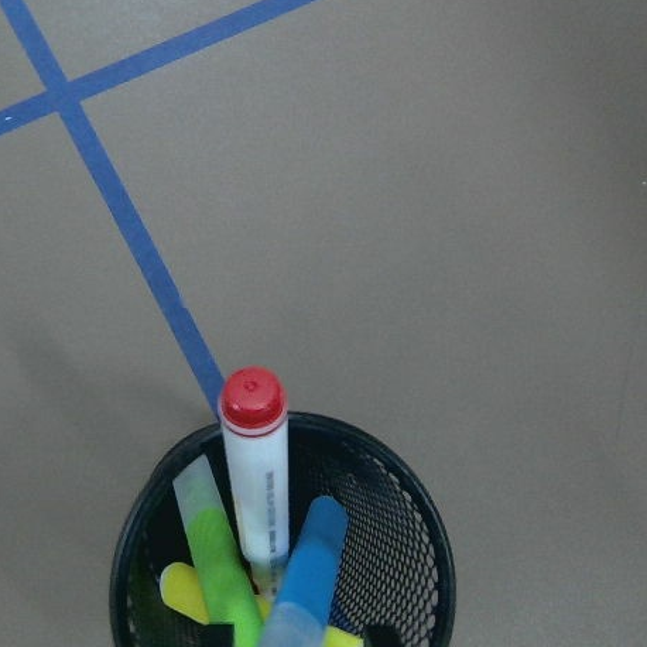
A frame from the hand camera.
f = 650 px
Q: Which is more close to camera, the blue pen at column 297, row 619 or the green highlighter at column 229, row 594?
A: the blue pen
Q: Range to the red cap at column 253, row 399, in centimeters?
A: 14 cm
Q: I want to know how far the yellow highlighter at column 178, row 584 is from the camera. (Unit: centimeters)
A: 21 cm
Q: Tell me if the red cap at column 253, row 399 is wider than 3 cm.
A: no
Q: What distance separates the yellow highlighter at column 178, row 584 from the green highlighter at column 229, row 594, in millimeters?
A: 31 mm
